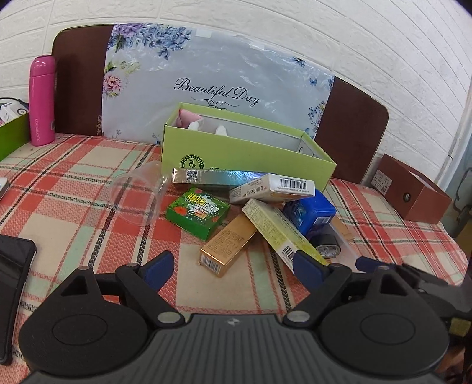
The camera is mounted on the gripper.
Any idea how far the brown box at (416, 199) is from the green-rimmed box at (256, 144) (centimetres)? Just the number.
44.1
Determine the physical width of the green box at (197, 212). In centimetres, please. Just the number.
6.1
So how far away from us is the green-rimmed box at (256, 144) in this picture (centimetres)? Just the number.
29.8
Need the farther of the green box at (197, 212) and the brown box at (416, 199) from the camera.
brown box
